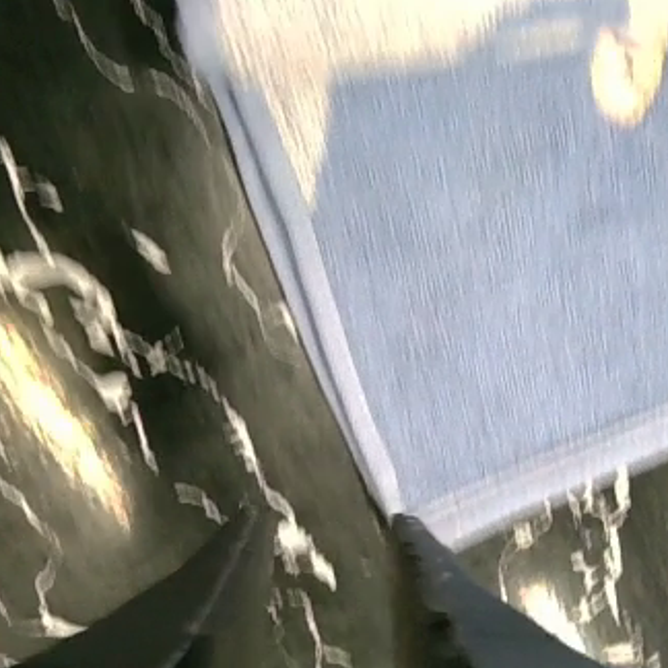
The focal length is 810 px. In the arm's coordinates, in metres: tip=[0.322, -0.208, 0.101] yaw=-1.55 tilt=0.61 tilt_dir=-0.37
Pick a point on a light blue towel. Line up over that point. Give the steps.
Light blue towel: at (605, 238)
Where the gripper would land: (252, 404)
Offset right in the picture ~ 0.100 m
Offset up in the picture ~ 0.048 m
Picture right, in the arm's axes = (cos(yaw), sin(yaw)) = (cos(-1.55), sin(-1.55)) = (0.021, -1.000)
Picture up, in the arm's axes = (-sin(yaw), cos(yaw)) = (1.000, 0.021)
Move = offset right * picture right + offset up * picture up = 0.100 * (0.021, -1.000) + 0.048 * (1.000, 0.021) = (0.050, -0.099) m
Target = tip + move = (0.322, -0.208) + (0.050, -0.099) = (0.372, -0.307) m
Distance to move = sqrt(0.050**2 + (-0.099)**2) = 0.111 m
Already lined up (within 0.02 m)? 0.111 >= 0.02, so no
